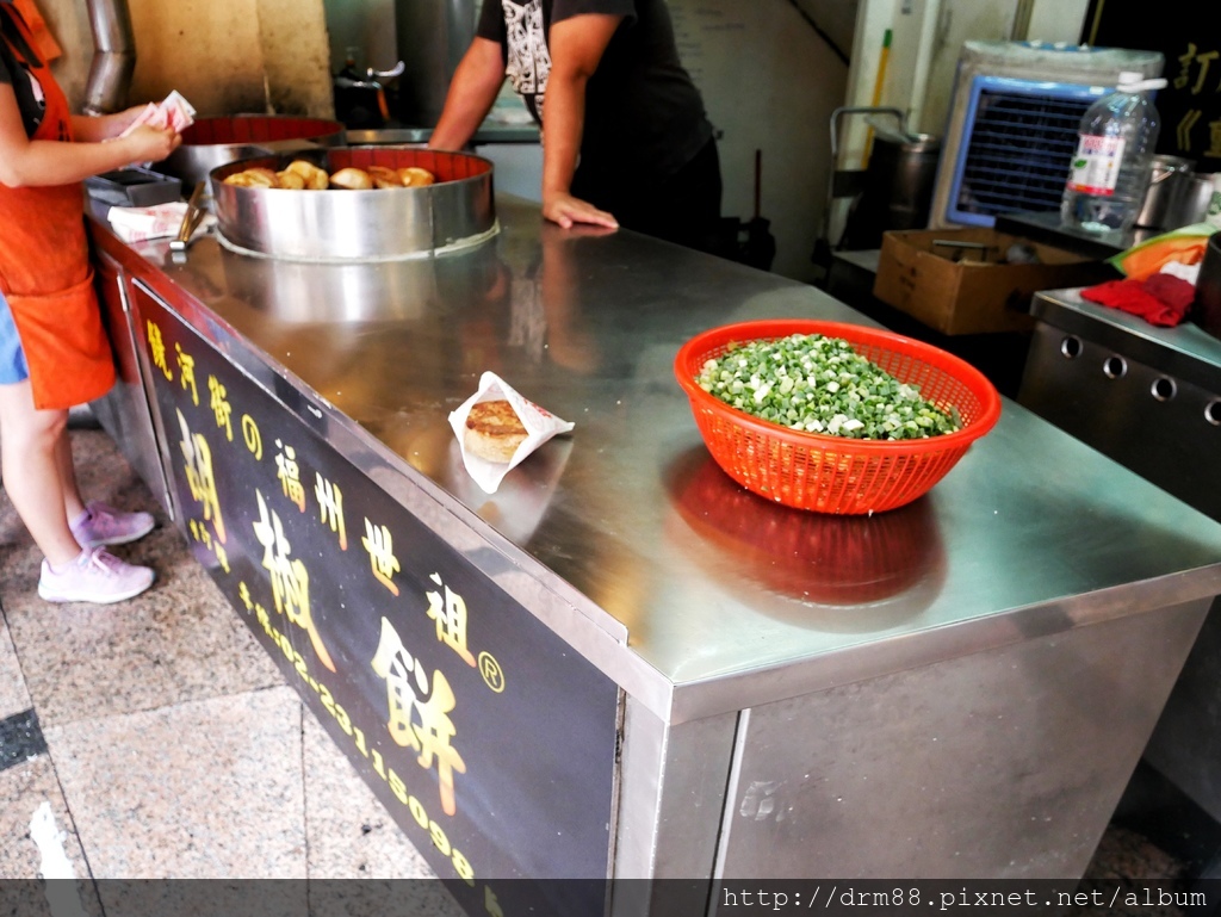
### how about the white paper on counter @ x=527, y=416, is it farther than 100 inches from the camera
no

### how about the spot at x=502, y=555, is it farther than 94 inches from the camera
no

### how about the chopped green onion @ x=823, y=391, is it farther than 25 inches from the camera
yes

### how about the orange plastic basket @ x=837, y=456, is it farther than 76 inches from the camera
no

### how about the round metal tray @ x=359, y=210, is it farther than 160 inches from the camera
no

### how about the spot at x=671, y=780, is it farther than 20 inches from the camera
yes

